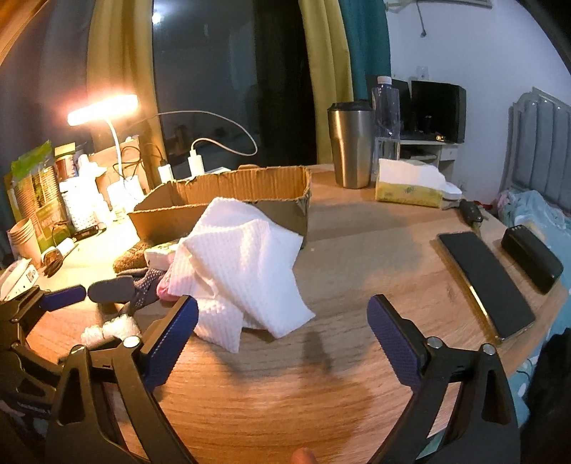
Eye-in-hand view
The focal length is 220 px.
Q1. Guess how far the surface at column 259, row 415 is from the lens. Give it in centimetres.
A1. 11.0

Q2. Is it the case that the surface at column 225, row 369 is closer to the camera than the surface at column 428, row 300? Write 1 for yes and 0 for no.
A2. 1

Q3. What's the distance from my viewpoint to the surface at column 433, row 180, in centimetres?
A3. 28.7

